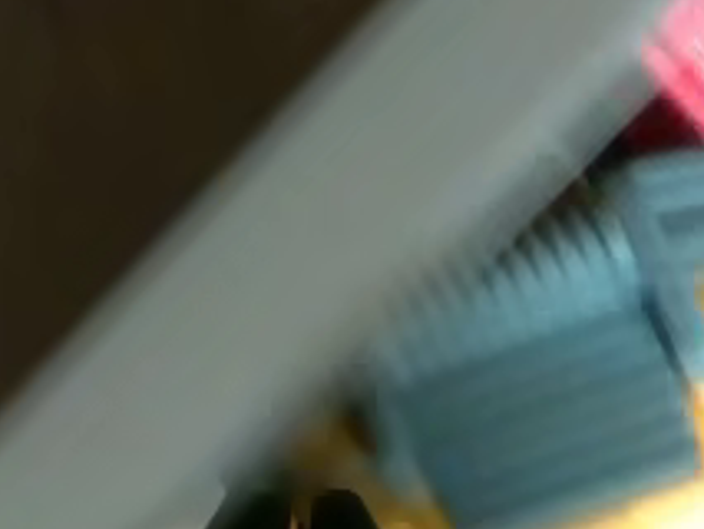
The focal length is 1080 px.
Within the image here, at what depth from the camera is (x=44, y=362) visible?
0.17 metres

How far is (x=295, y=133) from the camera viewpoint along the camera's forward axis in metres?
0.17

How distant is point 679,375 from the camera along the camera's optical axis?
10.0 cm

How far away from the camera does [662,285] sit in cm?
10.0

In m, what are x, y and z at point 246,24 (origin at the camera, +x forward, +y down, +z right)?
(0.162, -0.037, -0.016)

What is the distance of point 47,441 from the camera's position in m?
0.16

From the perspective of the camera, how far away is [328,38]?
16.4cm

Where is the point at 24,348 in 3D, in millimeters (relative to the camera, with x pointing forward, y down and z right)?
(172, 13, -53)

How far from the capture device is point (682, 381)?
0.329 ft

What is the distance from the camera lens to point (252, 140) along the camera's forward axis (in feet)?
0.55

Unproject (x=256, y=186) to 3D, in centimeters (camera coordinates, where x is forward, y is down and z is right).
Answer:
(16.2, -1.2, -1.5)

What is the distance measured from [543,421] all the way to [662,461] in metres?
0.01

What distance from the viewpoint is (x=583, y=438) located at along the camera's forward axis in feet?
0.33
